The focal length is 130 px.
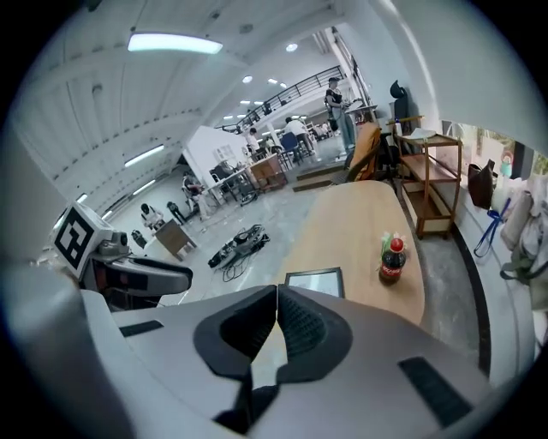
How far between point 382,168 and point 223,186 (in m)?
4.377

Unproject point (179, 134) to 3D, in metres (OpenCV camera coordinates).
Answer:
(-2.987, -2.714, 3.041)

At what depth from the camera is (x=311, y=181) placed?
2.337 m

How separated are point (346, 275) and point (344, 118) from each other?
3.212 m

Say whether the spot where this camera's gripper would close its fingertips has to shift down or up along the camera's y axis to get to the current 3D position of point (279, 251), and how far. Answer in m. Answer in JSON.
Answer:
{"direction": "down", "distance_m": 0.264}

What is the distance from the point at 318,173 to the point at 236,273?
2.193 m

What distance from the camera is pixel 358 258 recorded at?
41.4cm

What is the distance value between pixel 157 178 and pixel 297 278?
6474mm

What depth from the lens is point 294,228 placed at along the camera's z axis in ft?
5.143

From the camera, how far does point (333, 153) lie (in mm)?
2730

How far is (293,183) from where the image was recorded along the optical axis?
2.916 m

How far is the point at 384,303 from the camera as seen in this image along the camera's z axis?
0.860 ft

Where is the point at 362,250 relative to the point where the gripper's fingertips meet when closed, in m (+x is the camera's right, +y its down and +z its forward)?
(0.330, 0.055, 0.321)

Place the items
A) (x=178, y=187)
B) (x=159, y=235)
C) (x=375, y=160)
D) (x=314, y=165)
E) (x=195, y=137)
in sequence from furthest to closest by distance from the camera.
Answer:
(x=178, y=187) → (x=195, y=137) → (x=314, y=165) → (x=159, y=235) → (x=375, y=160)

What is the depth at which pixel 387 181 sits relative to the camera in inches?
55.83

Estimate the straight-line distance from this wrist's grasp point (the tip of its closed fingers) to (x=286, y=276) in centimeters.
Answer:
42.0

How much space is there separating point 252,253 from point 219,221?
6.758ft

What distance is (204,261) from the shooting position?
191.7 centimetres

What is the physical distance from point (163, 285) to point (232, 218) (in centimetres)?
293.4

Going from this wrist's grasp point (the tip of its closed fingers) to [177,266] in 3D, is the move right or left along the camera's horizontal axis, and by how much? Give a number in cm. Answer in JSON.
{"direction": "left", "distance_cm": 13.4}

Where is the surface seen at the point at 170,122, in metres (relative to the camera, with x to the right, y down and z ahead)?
(-2.546, -2.415, 2.181)

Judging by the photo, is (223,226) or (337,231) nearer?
(337,231)

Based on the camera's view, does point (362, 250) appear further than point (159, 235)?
No

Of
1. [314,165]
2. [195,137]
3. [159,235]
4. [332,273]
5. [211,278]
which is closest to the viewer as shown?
[332,273]

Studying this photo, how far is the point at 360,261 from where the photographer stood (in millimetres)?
399

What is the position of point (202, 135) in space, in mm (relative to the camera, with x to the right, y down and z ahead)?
(-2742, -3244, 3975)

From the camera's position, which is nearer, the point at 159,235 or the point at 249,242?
the point at 249,242
